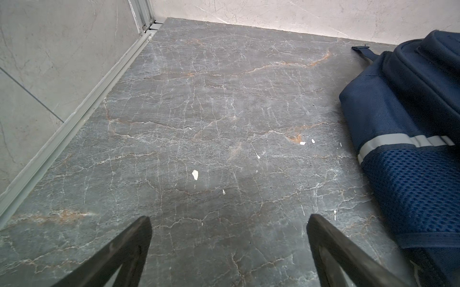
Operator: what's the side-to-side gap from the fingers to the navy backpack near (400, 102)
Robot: Maybe 177 mm to the right.
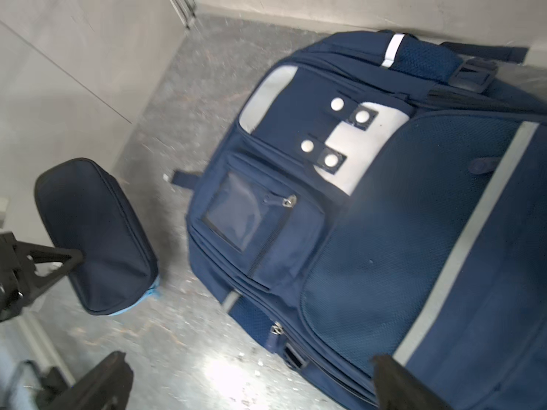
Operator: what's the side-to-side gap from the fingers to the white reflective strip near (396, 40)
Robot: Maybe 164 mm to the right.
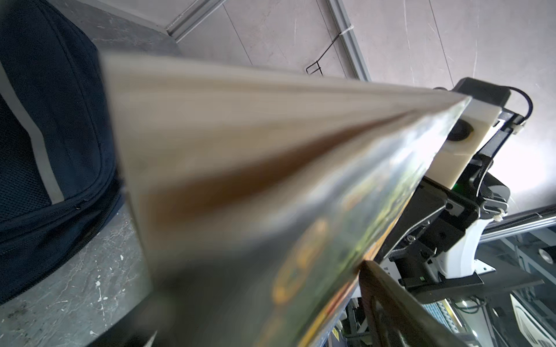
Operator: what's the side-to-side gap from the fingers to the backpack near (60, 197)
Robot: Maybe 213 mm to the left.
